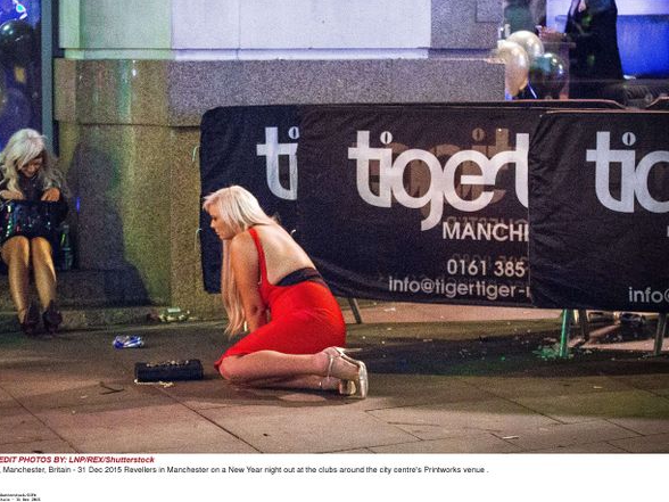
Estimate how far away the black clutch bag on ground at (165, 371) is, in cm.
835.2
